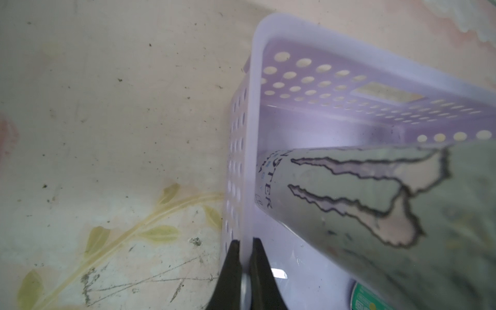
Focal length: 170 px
**Sideways adjustment for the basket near (326, 91)?**
Probably 0.066 m right.

**Gripper-frame vertical error to the basket near (326, 91)?**
Moving 0.065 m up aligns it.

**Depth estimate for the basket near (326, 91), please.**
Looks like 0.141 m.

